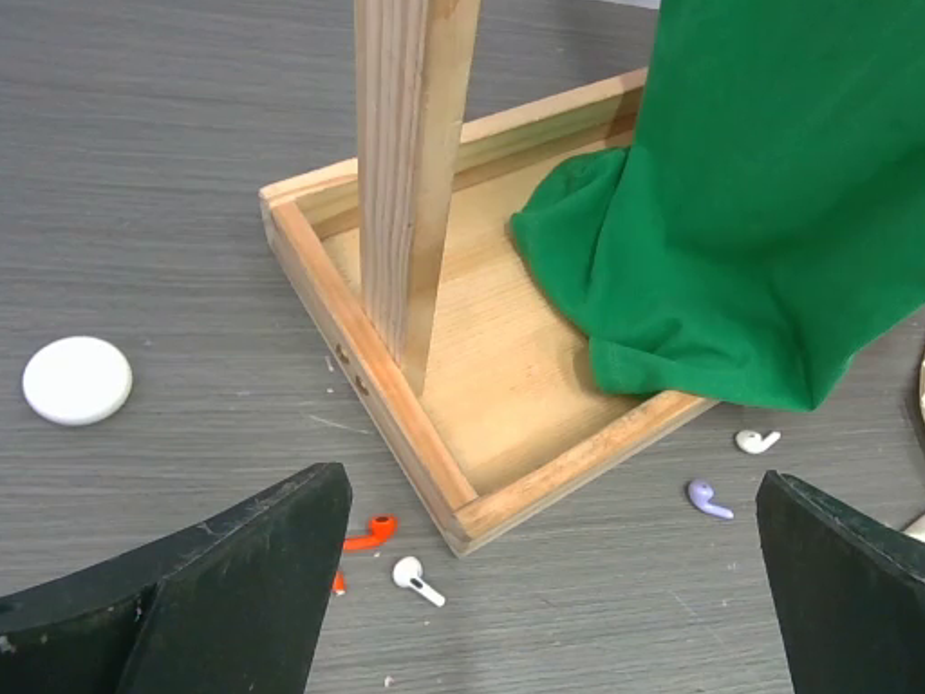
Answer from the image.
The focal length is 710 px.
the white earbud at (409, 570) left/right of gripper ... left
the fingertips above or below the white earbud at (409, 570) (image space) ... above
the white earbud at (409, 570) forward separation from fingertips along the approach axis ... 0.089 metres
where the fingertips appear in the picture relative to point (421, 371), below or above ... below
